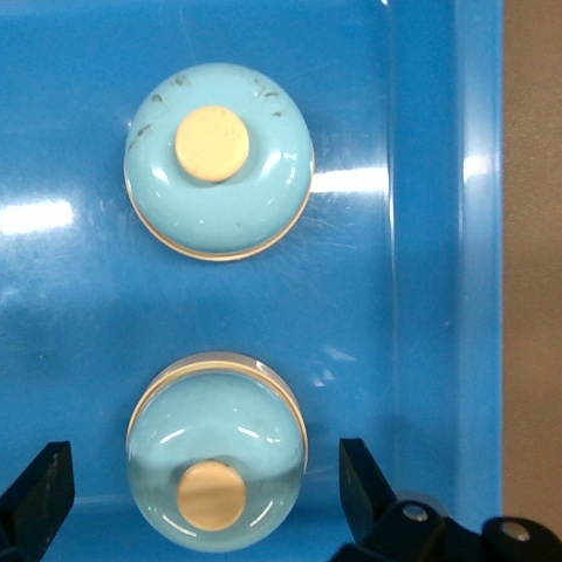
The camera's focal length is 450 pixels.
* **the light-blue bell at (x=216, y=452) lateral position vs fingertips:** Right: 0.2 inches
